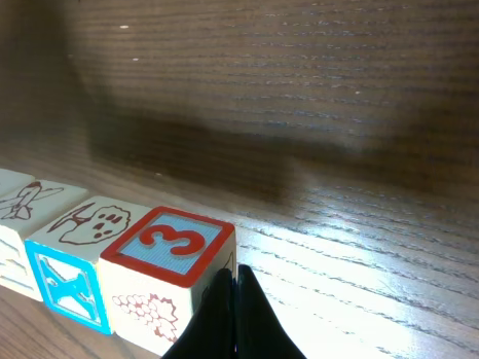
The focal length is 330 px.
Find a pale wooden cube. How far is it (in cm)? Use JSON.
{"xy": [160, 264], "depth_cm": 9.1}
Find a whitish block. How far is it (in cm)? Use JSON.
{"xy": [5, 221], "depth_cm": 11.3}
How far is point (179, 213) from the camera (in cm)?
11.3
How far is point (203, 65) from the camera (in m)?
0.147
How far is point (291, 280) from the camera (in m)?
0.141
